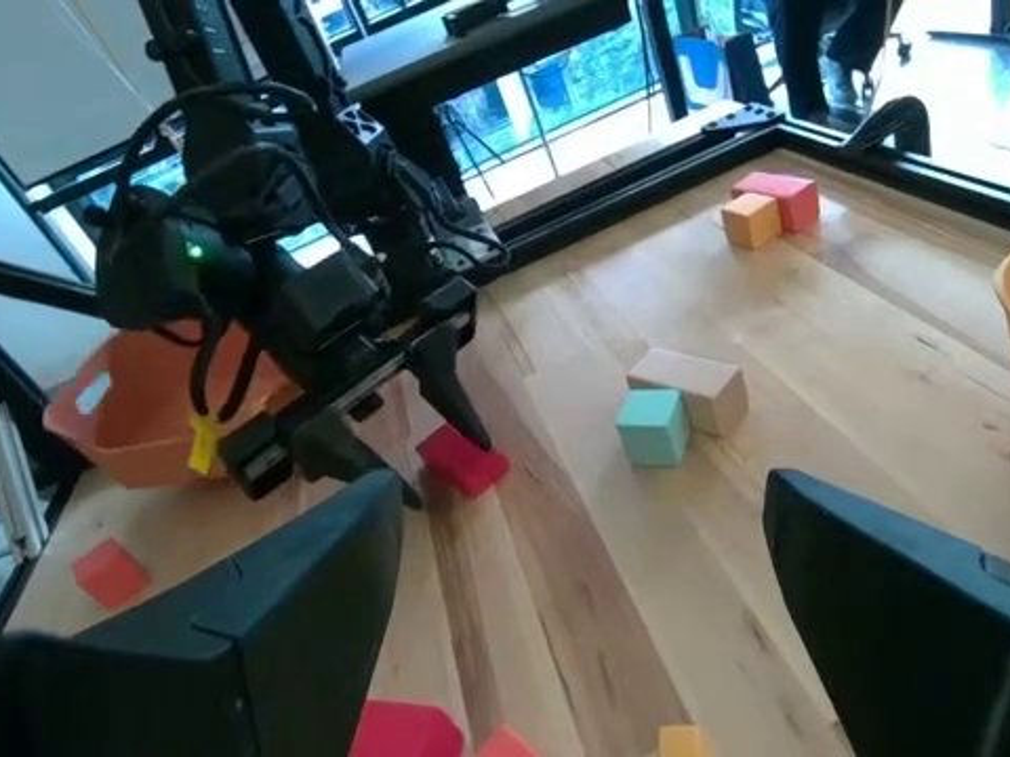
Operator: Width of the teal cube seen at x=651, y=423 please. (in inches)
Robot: Roughly 1.6 in
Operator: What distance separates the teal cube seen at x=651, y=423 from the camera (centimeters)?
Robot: Roughly 36.0 cm
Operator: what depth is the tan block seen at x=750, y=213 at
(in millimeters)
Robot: Roughly 503 mm
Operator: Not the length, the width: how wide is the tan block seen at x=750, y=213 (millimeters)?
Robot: Roughly 41 mm
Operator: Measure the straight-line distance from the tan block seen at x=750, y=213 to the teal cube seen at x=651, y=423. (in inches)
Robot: Roughly 8.9 in
